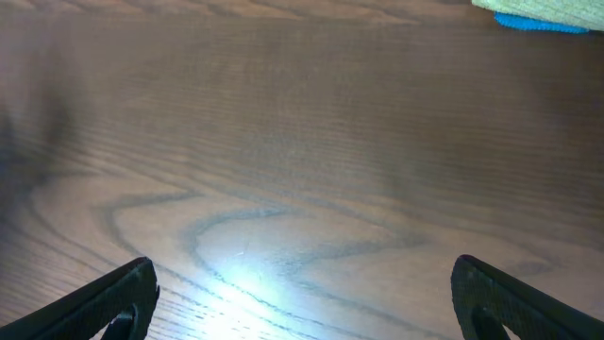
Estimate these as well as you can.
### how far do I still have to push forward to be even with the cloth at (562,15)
17.1 centimeters.

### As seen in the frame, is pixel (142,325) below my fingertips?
Yes.

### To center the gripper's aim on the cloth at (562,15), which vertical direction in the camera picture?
Up.

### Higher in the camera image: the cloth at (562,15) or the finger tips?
The cloth at (562,15).

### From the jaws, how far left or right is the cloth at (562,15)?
Right 18.6 centimeters.

